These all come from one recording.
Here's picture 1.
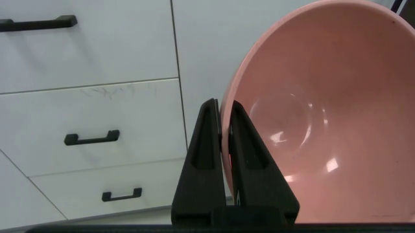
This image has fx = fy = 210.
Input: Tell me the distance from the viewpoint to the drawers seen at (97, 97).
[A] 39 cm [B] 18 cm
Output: A
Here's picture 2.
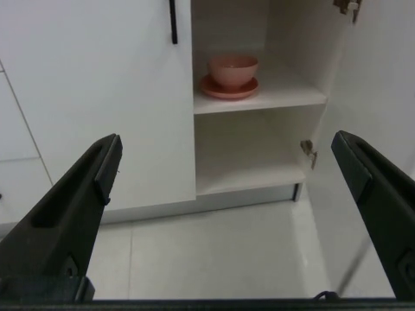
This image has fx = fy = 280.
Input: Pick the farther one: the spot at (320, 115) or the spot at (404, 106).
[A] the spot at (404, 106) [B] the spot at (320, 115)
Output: B
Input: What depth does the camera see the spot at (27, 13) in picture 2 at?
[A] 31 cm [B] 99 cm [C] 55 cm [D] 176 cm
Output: C
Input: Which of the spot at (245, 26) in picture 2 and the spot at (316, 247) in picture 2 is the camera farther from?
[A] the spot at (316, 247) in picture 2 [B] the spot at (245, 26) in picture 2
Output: B
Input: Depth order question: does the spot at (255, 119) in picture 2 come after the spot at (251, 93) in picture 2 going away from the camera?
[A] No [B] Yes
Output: B
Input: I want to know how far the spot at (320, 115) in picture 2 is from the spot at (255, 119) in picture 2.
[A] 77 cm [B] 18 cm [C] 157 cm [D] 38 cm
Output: D
